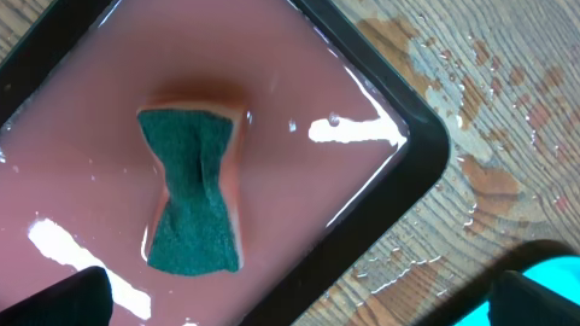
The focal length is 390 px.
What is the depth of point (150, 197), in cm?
22.2
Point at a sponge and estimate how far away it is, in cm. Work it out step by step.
Location: (194, 192)
Opposite edges: (189, 103), (189, 275)
Apparent size = 275 - 103 = 172 px
Physical size ≈ 9.2 cm
Depth = focal length * physical size / apparent size = 390 * 9.2 / 172 = 20.9 cm
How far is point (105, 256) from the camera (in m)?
0.227
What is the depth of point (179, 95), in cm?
21.1
